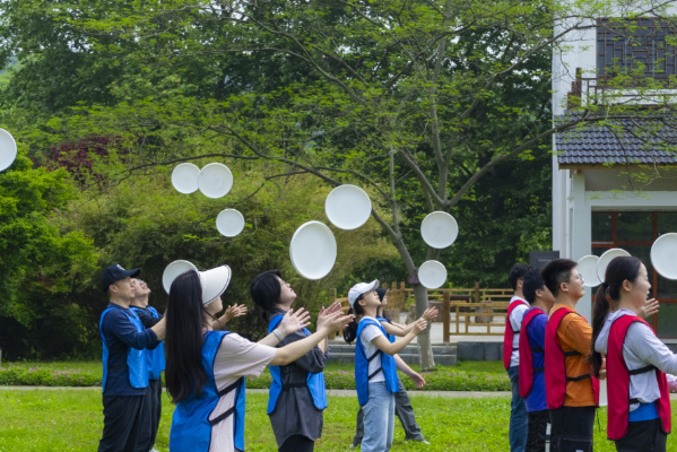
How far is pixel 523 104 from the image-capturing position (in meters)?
28.9

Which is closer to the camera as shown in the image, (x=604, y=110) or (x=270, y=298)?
(x=270, y=298)

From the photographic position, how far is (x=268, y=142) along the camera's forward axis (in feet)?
56.4

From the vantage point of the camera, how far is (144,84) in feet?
81.6

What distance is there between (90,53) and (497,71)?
15.1 meters

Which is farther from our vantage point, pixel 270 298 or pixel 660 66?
pixel 660 66

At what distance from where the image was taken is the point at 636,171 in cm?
2089

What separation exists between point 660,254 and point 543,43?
8.22m

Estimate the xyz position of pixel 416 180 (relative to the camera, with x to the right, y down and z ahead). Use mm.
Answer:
(1549, -915, 19816)

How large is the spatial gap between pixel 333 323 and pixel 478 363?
15.8 m

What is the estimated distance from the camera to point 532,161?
1128 inches

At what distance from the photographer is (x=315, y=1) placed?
1731cm

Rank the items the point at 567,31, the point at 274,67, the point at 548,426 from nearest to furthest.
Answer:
the point at 548,426, the point at 567,31, the point at 274,67

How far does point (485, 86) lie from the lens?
18.0 metres

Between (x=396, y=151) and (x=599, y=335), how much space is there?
1139cm

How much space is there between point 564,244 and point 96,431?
15061 millimetres

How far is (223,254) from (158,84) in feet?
25.1

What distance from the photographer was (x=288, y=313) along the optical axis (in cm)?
539

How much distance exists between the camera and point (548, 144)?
26.4m

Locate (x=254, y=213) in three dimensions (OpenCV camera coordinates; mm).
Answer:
(-1681, -262, 19779)

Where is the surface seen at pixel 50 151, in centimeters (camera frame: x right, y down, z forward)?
(-716, -184, 2431)

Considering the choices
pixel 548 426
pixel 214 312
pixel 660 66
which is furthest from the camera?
pixel 660 66

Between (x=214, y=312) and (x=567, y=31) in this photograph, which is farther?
(x=567, y=31)
